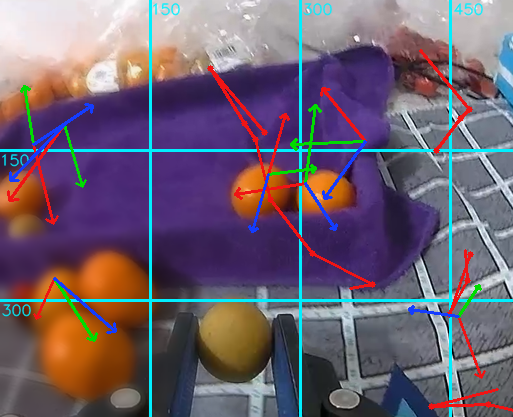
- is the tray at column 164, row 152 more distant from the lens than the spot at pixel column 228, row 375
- Yes
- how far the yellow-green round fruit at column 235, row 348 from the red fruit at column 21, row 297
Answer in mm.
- 156 mm
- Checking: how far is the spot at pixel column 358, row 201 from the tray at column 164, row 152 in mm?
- 175 mm
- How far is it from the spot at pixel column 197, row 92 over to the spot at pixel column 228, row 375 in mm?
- 292 mm
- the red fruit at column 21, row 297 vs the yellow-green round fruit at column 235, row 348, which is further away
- The red fruit
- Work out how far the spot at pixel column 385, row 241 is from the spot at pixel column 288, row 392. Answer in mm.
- 118 mm
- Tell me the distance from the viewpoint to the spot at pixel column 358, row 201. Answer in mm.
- 191 mm
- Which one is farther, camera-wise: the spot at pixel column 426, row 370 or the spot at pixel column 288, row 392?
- The spot at pixel column 426, row 370
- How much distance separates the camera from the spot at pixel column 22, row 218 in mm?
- 231 mm
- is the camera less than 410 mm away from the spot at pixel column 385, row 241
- Yes
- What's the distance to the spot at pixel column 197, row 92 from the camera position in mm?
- 345 mm
